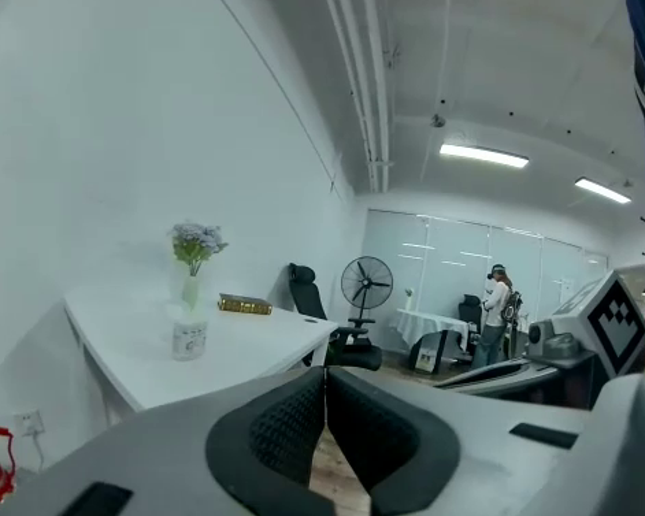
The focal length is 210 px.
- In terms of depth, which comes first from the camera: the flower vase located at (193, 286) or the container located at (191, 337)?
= container
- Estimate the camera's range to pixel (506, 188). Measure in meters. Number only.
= 3.10
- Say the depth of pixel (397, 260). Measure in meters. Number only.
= 3.44
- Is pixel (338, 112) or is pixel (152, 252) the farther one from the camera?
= pixel (338, 112)
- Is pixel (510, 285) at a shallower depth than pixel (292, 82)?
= no
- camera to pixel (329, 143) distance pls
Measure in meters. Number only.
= 2.26
